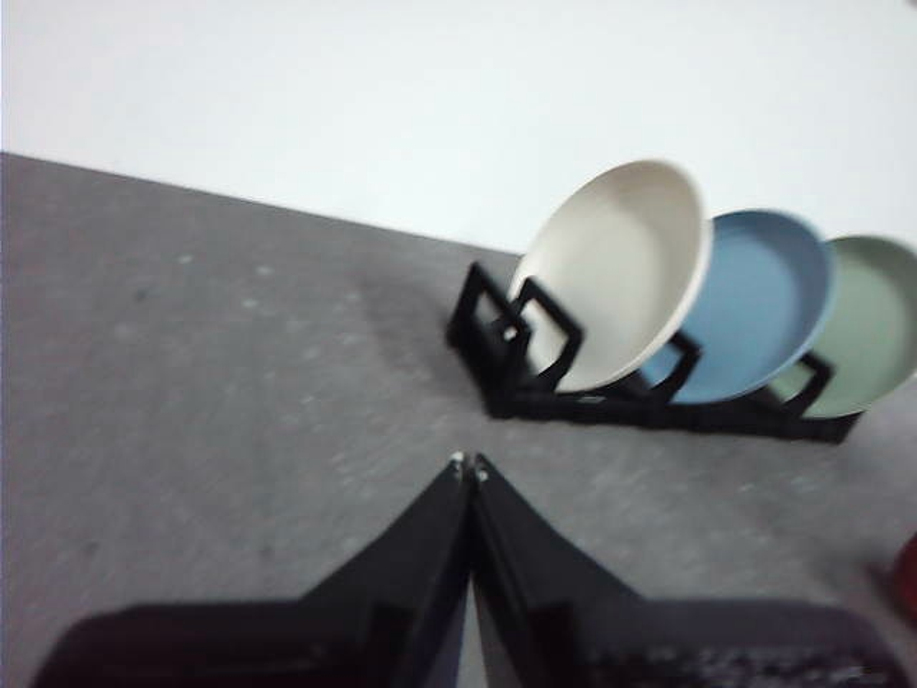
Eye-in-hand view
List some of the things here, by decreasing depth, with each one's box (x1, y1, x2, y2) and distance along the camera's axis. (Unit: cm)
1. green plate: [771, 236, 917, 417], 62.6 cm
2. blue plate: [640, 211, 834, 404], 56.7 cm
3. white plate: [510, 161, 712, 391], 54.9 cm
4. black dish rack: [447, 262, 860, 444], 52.1 cm

